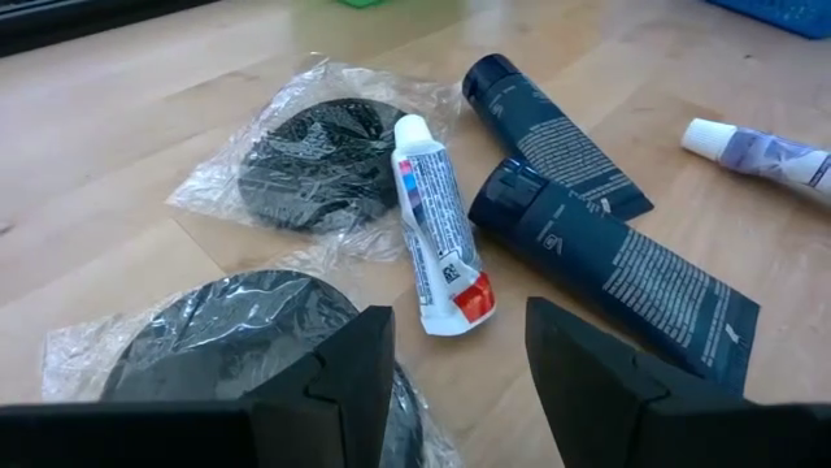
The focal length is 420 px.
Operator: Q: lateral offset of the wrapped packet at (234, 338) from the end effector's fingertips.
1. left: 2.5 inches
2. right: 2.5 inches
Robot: 1
